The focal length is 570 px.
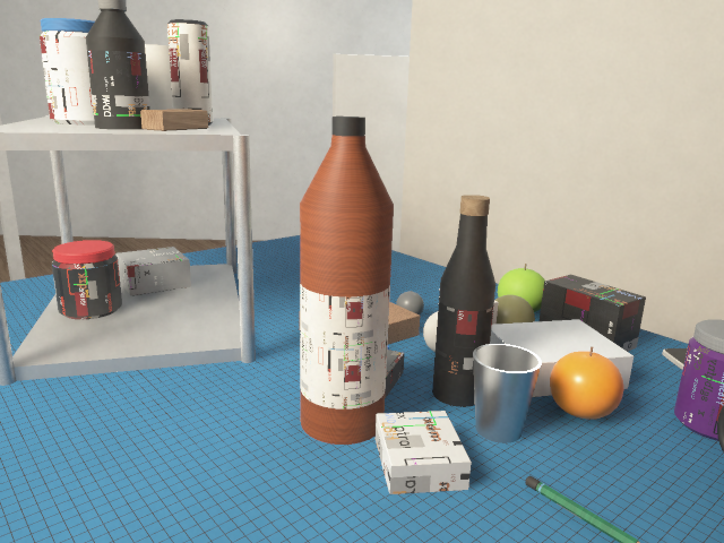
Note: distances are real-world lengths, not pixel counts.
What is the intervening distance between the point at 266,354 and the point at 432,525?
0.356 metres

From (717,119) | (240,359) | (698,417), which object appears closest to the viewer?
(698,417)

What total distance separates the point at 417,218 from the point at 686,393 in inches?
40.01

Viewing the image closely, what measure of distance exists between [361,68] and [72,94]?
1.166m

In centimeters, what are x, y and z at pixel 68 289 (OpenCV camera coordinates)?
(-40.0, 2.4, 78.3)

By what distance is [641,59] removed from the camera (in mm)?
1059

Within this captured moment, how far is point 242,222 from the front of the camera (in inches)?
26.57

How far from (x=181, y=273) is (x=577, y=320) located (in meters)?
0.609

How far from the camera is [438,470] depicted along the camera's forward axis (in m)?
0.496

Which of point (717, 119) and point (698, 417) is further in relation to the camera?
point (717, 119)

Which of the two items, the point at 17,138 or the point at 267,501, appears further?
the point at 17,138

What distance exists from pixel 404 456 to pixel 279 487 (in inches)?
4.43

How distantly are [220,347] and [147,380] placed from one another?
0.094 meters

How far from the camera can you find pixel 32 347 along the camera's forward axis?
71.3 cm

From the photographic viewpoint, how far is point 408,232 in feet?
5.260

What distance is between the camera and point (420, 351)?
778mm

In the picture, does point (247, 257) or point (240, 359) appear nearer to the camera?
point (247, 257)

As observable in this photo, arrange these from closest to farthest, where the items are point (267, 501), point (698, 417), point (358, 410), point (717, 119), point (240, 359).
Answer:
1. point (267, 501)
2. point (358, 410)
3. point (698, 417)
4. point (240, 359)
5. point (717, 119)

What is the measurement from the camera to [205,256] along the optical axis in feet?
3.894

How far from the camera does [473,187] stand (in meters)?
1.405

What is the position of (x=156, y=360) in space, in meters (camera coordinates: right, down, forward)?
(-0.252, 0.109, 0.706)

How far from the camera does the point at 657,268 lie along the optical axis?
110.2 cm

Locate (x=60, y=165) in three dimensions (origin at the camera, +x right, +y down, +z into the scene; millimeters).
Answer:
(-498, -175, 948)
